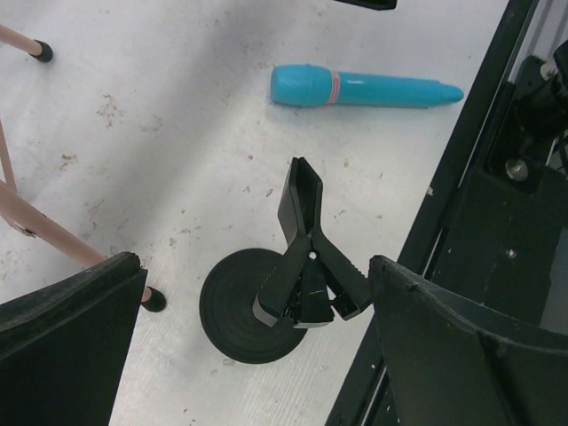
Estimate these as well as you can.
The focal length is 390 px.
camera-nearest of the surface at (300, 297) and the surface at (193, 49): the surface at (300, 297)
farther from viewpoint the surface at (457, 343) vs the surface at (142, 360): the surface at (142, 360)
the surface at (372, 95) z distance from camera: 44.0cm
